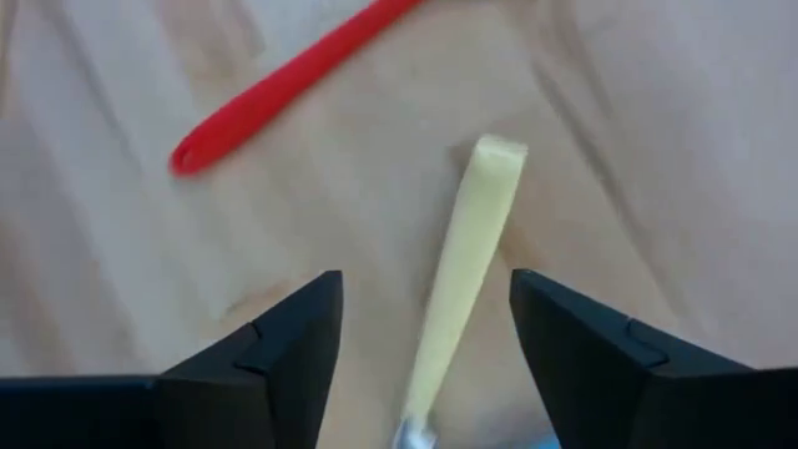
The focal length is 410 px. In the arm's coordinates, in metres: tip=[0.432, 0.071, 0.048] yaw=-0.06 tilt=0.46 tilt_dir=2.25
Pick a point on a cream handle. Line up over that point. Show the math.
Cream handle: pixel (468, 250)
Where the gripper would land: (463, 271)
Error right in the image ≈ 0.002 m
Error up in the image ≈ 0.008 m
Image right, in the arm's axes = (cos(yaw), sin(yaw)) = (cos(-0.06), sin(-0.06)) = (0.998, -0.060)
Image up, in the arm's axes = (-sin(yaw), cos(yaw)) = (0.060, 0.998)
Move = error right · image right + error up · image up = 0.002 · (0.998, -0.060) + 0.008 · (0.060, 0.998) = (0.002, 0.008) m
New position = tip + move = (0.432, 0.071) + (0.002, 0.008) = (0.434, 0.079) m
Distance to move = √(0.002² + 0.008²) = 0.008 m
Lined up before moving (within 0.02 m)? 0.008 < 0.02, so yes
